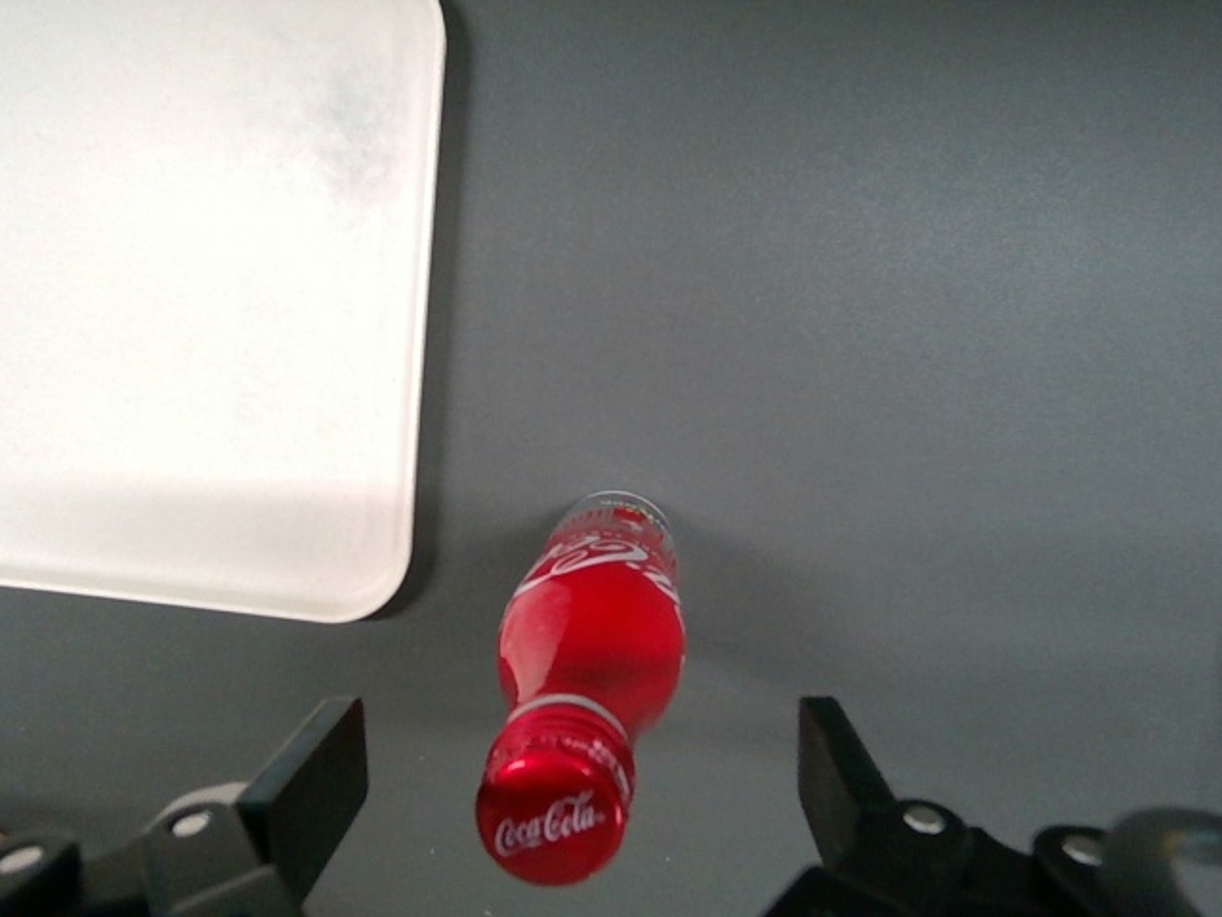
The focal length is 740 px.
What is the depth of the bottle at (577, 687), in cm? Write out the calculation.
Actual span ≈ 4.2 cm
Edge pixels: (501, 677), (670, 700)
Span in the image = √((670 − 501)² + (700 − 677)²) = 171 px
Depth = focal length × actual span ÷ span in the image = 740 × 4.2 ÷ 171 = 18.2 cm
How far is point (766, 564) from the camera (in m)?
0.312
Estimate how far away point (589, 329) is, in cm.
30.2
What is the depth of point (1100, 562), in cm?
30.8
